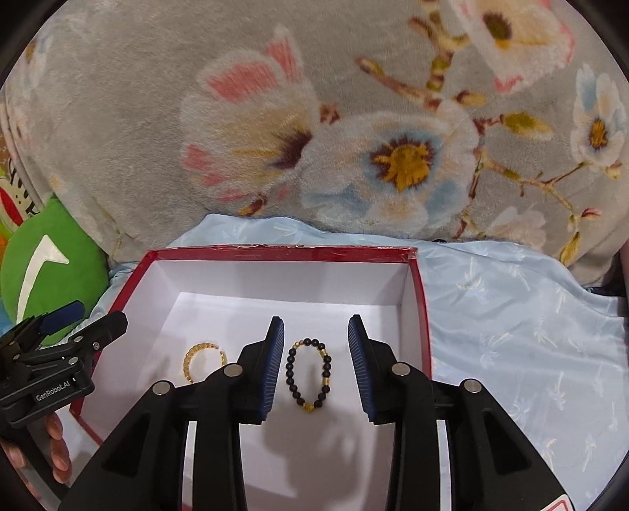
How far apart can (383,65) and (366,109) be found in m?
0.050

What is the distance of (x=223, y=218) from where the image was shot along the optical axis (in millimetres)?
315

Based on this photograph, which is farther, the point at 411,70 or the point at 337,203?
the point at 337,203

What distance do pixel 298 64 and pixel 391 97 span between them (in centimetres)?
8.9

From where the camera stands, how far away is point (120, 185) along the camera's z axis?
0.267 meters

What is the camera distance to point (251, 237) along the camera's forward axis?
31.6 cm

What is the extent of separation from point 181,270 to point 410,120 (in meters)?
0.320

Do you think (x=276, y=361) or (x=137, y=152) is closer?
(x=276, y=361)

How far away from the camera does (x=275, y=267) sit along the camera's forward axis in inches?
9.79

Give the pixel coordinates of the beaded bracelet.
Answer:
(309,374)

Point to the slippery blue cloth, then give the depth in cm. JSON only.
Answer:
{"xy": [511, 315], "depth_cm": 21.9}

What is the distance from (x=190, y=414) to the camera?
6.2 centimetres

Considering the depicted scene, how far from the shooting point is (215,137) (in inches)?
8.74

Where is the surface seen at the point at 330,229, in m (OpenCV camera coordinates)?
(0.020, -0.047, 0.332)

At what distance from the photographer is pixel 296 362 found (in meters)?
0.237

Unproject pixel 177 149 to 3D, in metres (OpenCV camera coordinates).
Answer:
(-0.164, -0.136, 0.233)

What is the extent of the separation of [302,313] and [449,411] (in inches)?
8.84

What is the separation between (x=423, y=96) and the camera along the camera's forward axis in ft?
0.554
